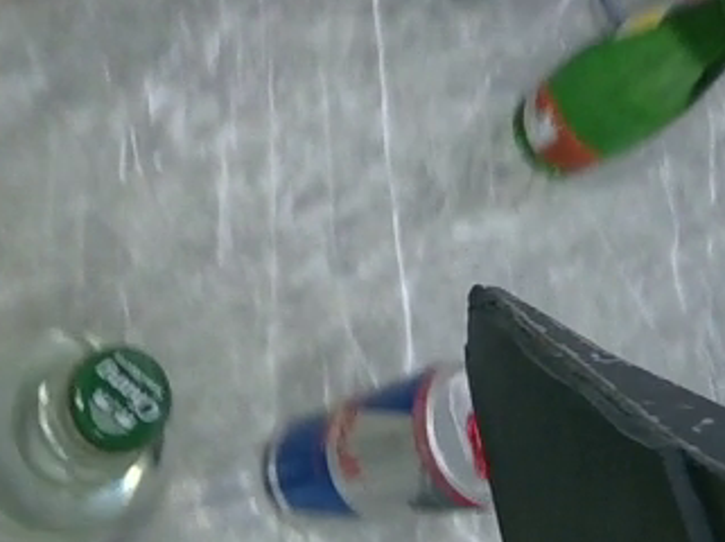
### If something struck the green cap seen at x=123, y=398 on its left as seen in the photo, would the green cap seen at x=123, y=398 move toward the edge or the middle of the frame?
The middle

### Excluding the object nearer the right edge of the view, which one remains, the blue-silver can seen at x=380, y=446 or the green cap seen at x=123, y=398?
The green cap

